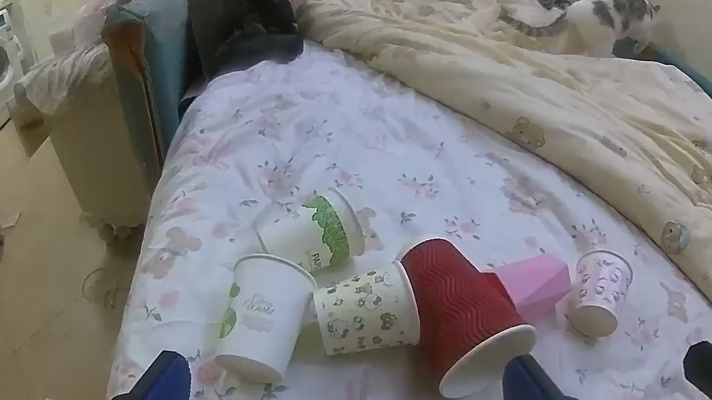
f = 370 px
Question: distance the white cup @ column 271, row 291 and the red ribbed cup @ column 461, row 308
(Unit: cm)
Answer: distance from the white cup @ column 271, row 291 to the red ribbed cup @ column 461, row 308 is roughly 13.8 cm

Question: Could you tell me the width of the white cup @ column 271, row 291? (Unit: cm)
Answer: The estimated width of the white cup @ column 271, row 291 is 5.4 cm.

Question: Actual length of the white cup @ column 271, row 291, please. (Unit: cm)
Answer: The estimated length of the white cup @ column 271, row 291 is 9.3 cm.

